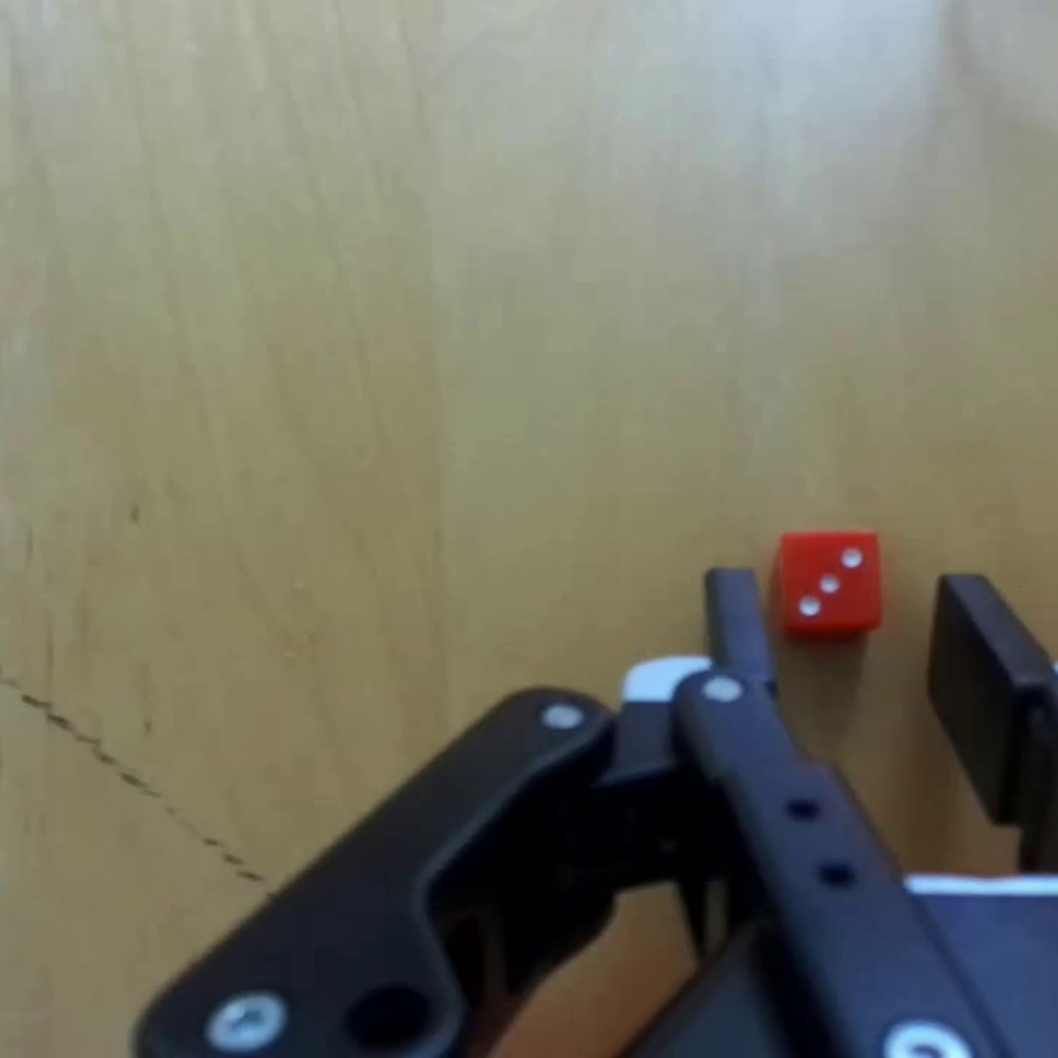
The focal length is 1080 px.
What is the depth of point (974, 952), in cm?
8.8
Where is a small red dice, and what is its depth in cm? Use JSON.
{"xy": [829, 604], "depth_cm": 17.3}
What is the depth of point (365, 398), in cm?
19.2
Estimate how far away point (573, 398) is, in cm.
19.0
